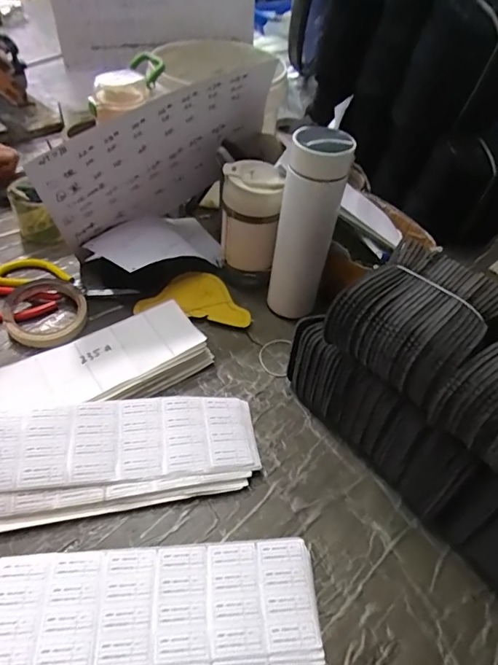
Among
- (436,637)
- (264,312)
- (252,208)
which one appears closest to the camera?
(436,637)

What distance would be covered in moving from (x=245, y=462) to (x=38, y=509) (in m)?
0.187

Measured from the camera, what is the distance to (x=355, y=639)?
1.155 feet

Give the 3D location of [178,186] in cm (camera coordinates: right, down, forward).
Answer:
(-10.0, -20.8, 63.7)

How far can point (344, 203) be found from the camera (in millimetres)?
540

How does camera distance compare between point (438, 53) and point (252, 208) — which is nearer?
point (252, 208)

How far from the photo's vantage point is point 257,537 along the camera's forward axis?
398 millimetres

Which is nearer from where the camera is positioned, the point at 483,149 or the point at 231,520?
the point at 231,520

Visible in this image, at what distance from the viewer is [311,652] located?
1.118 feet

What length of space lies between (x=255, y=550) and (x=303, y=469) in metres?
0.093

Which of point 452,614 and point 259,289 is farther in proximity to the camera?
point 259,289

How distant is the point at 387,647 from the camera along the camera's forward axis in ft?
1.145

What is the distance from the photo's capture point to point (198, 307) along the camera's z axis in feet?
1.899

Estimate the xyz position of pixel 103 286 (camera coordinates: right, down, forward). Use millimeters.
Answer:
(-192, -60, 589)

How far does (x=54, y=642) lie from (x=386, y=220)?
0.578 meters

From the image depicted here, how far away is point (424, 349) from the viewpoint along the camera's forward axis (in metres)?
0.350

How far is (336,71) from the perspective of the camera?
2.483 feet

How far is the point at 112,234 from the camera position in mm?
613

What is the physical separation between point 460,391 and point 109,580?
31.5 centimetres

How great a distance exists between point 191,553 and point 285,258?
34.0 centimetres

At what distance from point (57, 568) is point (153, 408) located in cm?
15.9

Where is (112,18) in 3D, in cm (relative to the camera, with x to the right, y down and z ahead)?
(-21.2, -48.8, 69.5)

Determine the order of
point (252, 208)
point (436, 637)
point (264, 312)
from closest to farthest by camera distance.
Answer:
point (436, 637), point (252, 208), point (264, 312)
